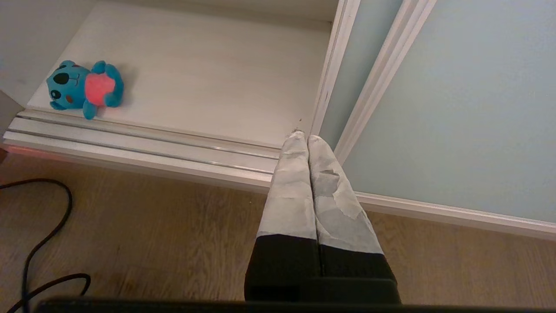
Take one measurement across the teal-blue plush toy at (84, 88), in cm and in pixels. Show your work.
True size ≈ 11.9 cm
Edges: (84, 116), (85, 67)
Size in pixels = √((85 − 84)² + (116 − 67)²) = 49 px
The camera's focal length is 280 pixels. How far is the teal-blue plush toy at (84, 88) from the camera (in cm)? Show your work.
Depth = focal length × true size ÷ size in pixels = 280 × 11.9 ÷ 49 = 68.0 cm
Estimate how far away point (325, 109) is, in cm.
45.4
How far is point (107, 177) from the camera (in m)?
0.73
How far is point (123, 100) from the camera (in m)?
0.74
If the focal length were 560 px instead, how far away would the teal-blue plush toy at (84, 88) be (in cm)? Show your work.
Depth = focal length × true size ÷ size in pixels = 560 × 11.9 ÷ 49 = 136.0 cm
